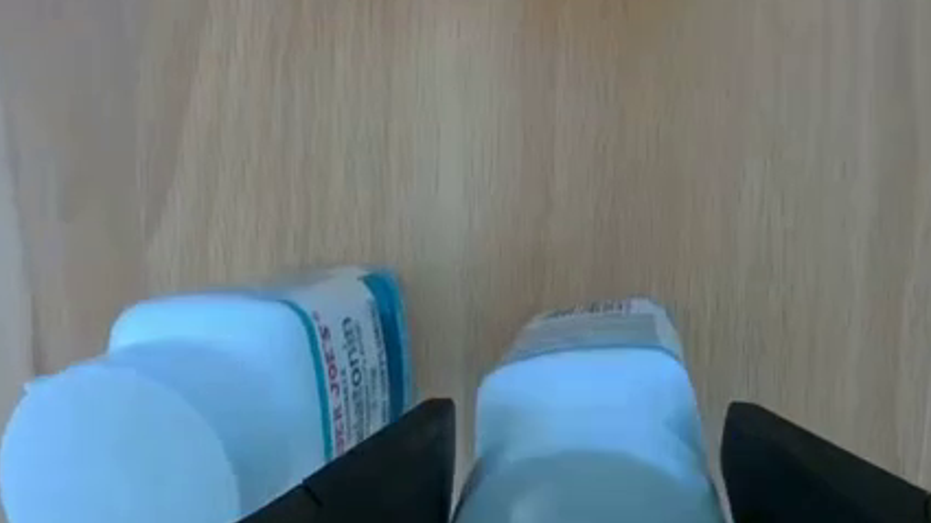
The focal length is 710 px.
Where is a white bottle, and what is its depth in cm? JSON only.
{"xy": [250, 377], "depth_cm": 11.1}
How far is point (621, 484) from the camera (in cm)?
9.4
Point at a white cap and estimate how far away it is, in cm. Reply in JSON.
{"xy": [119, 482], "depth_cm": 9.8}
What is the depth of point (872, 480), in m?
0.076
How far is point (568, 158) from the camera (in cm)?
16.4
